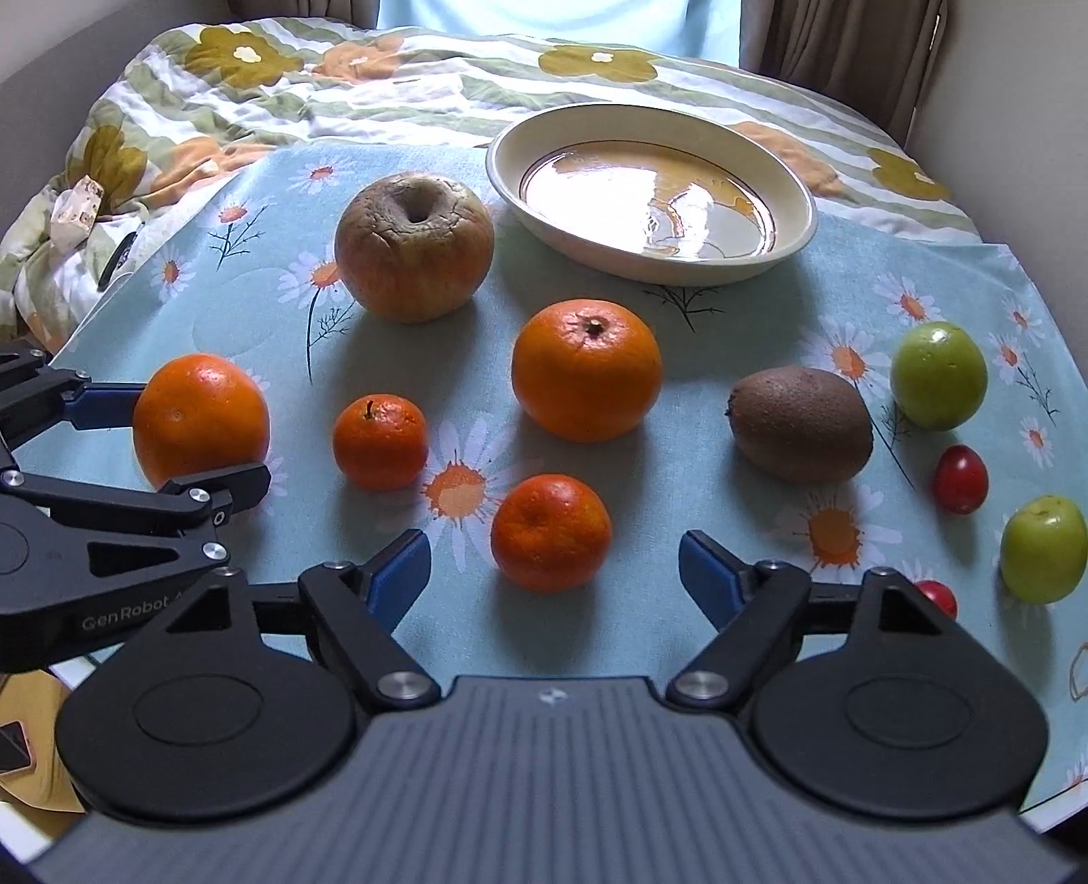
### Which has fewer pixel columns between it and the image's left edge: the wrinkled apple or the kiwi?
the wrinkled apple

### If the arm slides the wrinkled apple to the right in the image, does that move it toward or away from the kiwi?
toward

### Trimming the picture strip by strip from its top, does the wrinkled apple survive longer than the small tangerine at (551,532)?
no

### Would pulling the cream bowl at (795,235) to the left bring it closer to the centre of the photo?
yes

